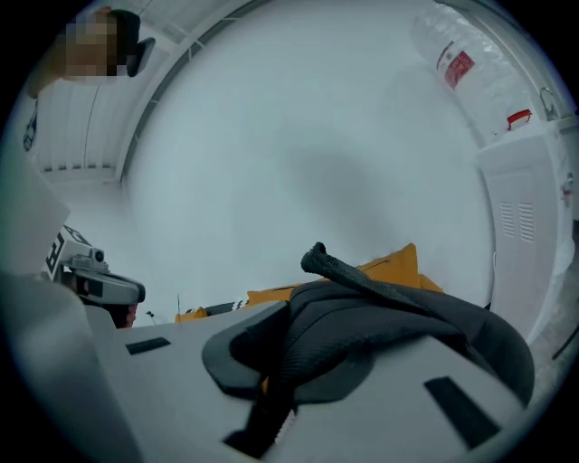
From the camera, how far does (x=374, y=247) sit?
1.477ft

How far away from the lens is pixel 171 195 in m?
0.837

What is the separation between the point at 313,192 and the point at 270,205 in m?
0.188

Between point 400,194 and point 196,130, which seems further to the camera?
point 196,130

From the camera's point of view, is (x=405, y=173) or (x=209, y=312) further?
(x=209, y=312)

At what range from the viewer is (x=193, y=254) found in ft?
2.713

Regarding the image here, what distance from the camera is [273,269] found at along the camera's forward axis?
24.09 inches

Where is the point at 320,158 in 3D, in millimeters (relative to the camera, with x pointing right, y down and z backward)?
(115, -264, -465)

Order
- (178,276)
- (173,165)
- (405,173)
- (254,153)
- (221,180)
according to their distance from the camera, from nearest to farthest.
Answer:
(405,173), (254,153), (221,180), (173,165), (178,276)

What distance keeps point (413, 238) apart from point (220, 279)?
985 millimetres

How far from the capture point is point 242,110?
0.534 metres

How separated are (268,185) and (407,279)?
57.0cm

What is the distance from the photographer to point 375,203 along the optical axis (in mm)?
427

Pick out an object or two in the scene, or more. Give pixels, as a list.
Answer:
- backpack [425, 316]

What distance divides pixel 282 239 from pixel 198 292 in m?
0.873

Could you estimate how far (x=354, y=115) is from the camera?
391 millimetres

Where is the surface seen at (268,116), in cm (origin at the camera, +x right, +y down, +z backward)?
(-9.4, -50.6, -50.0)

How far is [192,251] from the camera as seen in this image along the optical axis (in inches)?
32.45
